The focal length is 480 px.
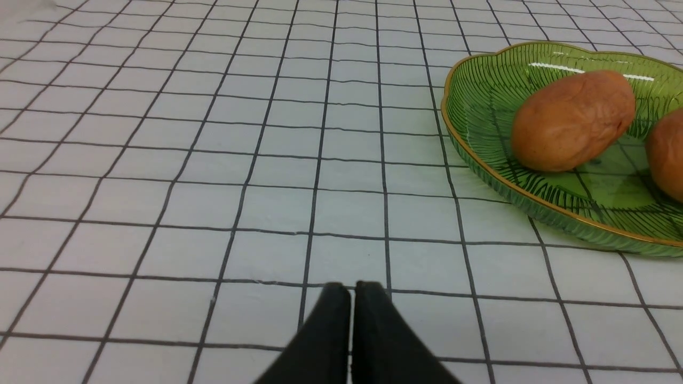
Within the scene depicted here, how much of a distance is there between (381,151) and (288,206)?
3.59 inches

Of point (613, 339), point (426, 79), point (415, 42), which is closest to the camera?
point (613, 339)

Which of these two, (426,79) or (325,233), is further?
(426,79)

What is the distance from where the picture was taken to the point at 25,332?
0.237 m

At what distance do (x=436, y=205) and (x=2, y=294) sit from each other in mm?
255

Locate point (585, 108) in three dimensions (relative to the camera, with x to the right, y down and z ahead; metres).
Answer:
(0.158, -0.059, 0.317)

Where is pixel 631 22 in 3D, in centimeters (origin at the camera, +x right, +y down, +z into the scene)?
(35.8, -21.9, 60.1)

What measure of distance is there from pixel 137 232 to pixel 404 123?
220 millimetres

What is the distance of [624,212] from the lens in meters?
0.329

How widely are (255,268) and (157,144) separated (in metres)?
0.141

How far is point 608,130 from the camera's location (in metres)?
0.320

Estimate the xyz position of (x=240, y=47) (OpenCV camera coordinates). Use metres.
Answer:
(-0.102, -0.150, 0.479)

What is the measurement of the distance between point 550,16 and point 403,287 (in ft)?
1.562

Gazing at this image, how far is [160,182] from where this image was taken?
0.324 m

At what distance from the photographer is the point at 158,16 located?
0.519m

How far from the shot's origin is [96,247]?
27.9 cm

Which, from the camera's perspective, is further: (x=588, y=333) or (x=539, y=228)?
(x=539, y=228)

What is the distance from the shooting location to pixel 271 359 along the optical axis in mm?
235

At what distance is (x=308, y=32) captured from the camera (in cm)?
51.2

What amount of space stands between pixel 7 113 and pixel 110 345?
24.1 centimetres

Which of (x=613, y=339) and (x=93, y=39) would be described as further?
(x=93, y=39)

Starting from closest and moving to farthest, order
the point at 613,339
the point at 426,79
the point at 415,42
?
the point at 613,339, the point at 426,79, the point at 415,42

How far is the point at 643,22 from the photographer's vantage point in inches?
23.80
